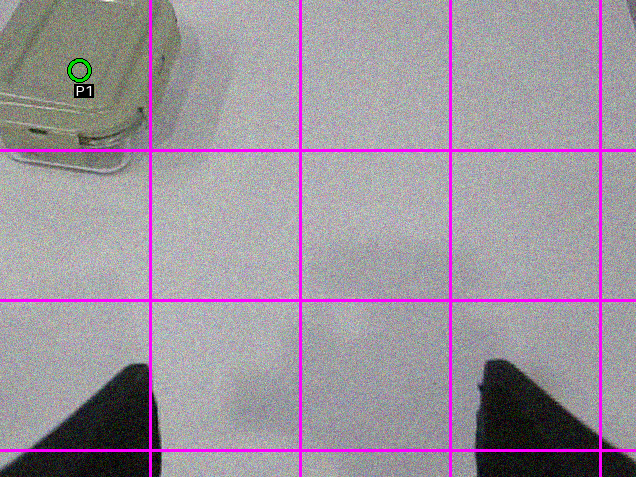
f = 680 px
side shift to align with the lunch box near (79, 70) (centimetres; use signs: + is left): 14
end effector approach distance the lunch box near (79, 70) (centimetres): 33
